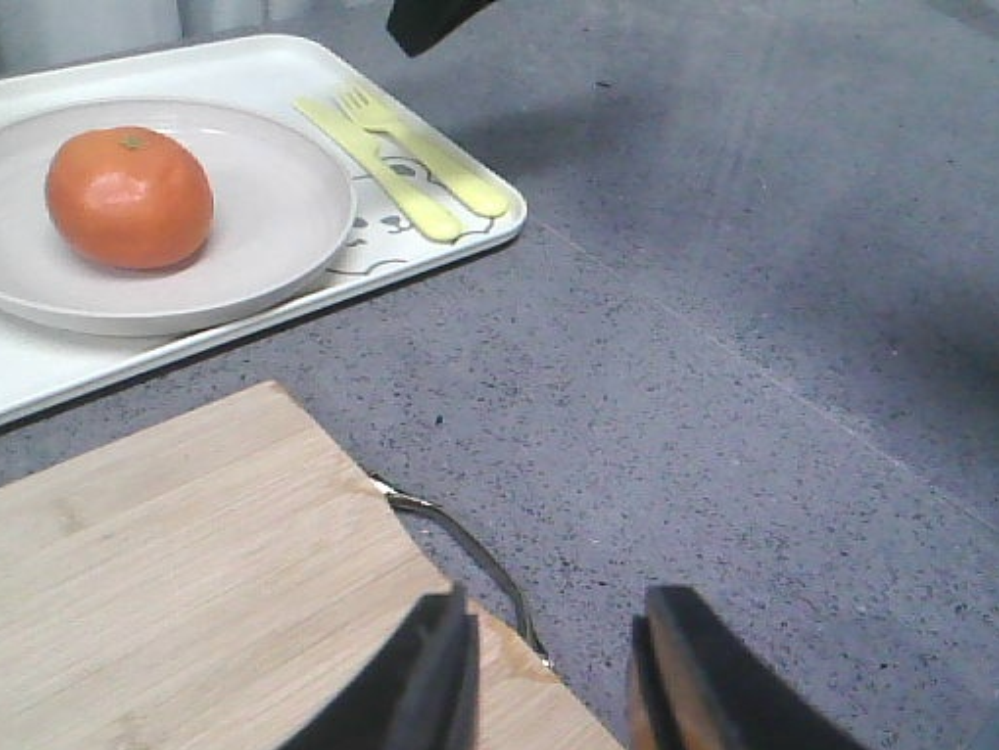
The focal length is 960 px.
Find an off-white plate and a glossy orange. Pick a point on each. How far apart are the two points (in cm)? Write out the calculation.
Off-white plate: at (283, 190), depth ≈ 54.1 cm
Glossy orange: at (130, 200), depth ≈ 43.2 cm
Offset in the image plane ≈ 4.9 cm
Depth offset = 54.1 - 43.2 = 10.9 cm
Total distance = √(offset in the image plane² + depth offset²) = √(4.9² + 10.9²) = 12.0 cm
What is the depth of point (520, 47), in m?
0.736
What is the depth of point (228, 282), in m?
0.474
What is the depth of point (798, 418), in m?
0.468
